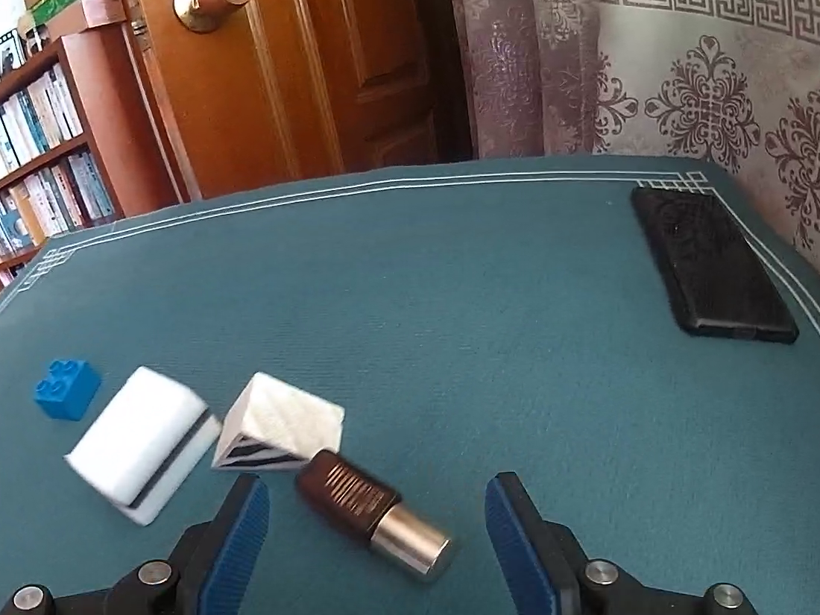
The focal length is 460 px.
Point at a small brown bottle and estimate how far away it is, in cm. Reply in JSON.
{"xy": [366, 508], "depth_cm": 14.4}
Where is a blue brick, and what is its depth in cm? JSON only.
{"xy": [68, 387], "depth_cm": 21.9}
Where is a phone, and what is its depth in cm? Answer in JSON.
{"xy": [722, 293], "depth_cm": 19.3}
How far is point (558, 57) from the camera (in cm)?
32.8
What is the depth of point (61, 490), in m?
0.193
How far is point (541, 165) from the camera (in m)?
0.350
